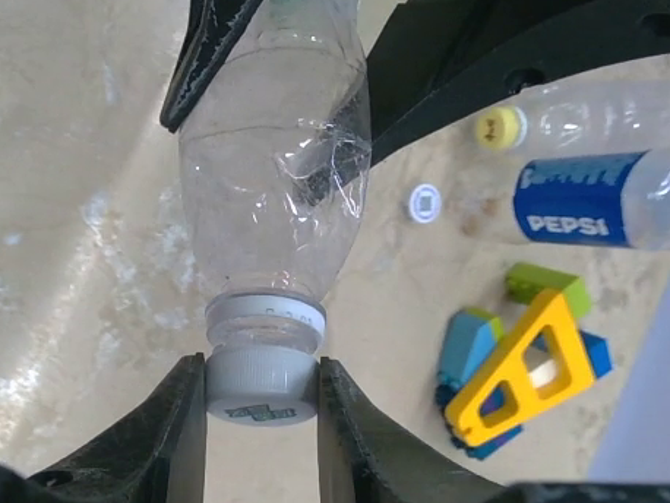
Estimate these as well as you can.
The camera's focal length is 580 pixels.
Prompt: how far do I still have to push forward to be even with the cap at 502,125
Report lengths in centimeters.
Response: 27.6 cm

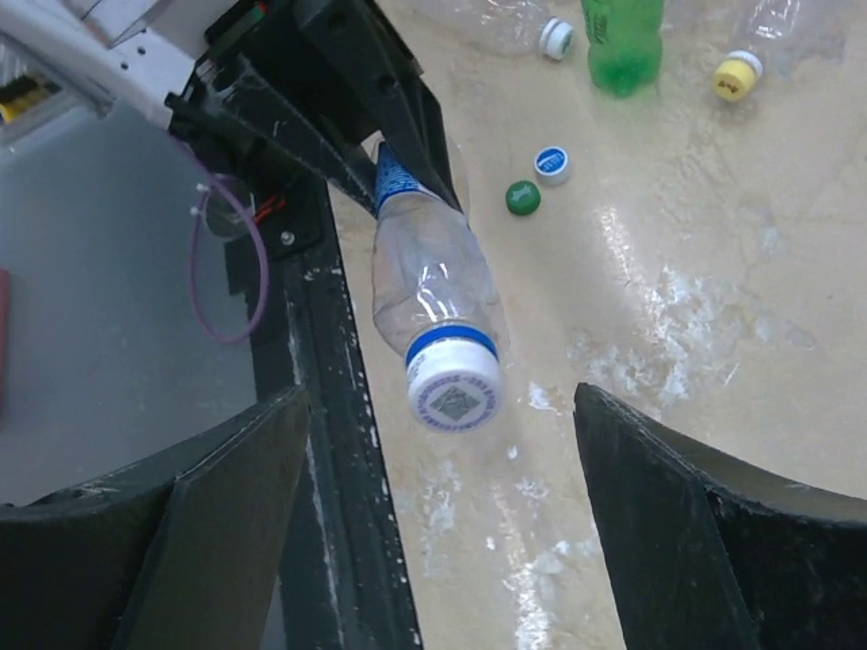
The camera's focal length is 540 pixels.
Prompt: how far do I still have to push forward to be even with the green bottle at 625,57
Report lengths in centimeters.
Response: 36.7 cm

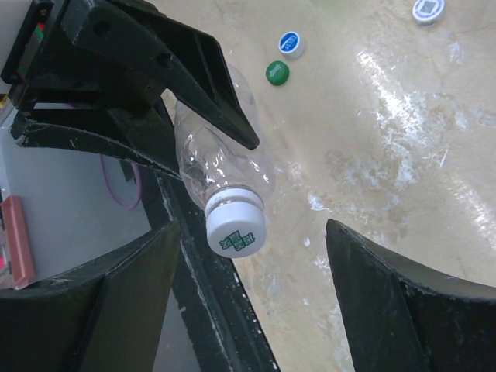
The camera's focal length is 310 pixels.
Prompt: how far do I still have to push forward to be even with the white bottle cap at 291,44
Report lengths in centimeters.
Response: 30.3 cm

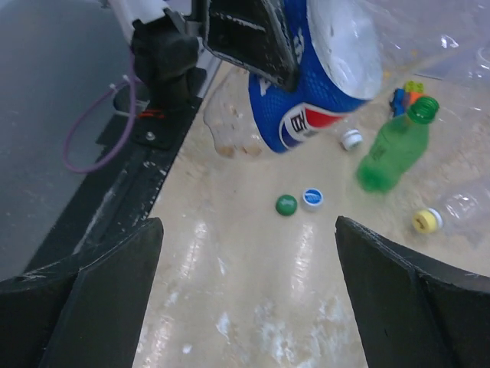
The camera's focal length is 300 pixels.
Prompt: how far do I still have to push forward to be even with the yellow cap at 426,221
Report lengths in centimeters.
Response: 13.3 cm

